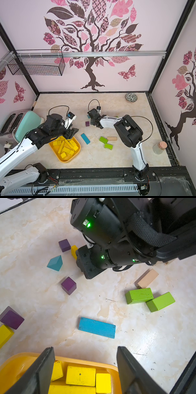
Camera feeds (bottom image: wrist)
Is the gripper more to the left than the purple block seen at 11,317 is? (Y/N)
N
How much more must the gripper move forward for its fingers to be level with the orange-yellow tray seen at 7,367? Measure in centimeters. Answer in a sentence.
Along where the gripper points, the separation between its tips and the orange-yellow tray seen at 7,367 is 5.7 cm.
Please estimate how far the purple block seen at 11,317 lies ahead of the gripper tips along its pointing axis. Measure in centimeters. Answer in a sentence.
Moving straight along its axis, the tool tip reaches the level of the purple block seen at 11,317 after 14.3 cm.
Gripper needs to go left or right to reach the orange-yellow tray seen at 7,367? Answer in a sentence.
The orange-yellow tray seen at 7,367 is positioned to the gripper's left.
